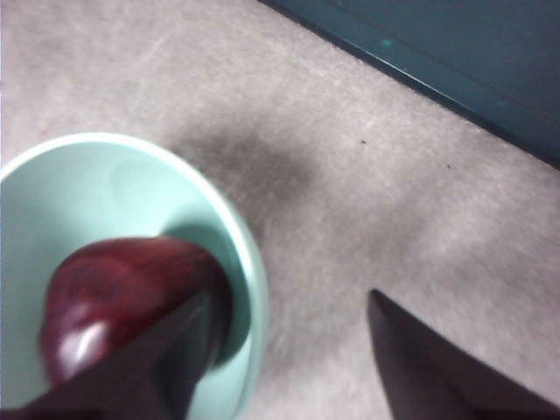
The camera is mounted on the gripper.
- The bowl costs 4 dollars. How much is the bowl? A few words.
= 4 dollars
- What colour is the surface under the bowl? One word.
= Grey
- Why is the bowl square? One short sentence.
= The bowl isn't square; its rim is round.
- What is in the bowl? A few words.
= A dark red, shiny, rounded object
- Along the viewing direction, how far away is the teal bowl at (88,184)? Use inches. Roughly is fine. Leave out the unit.
= 6
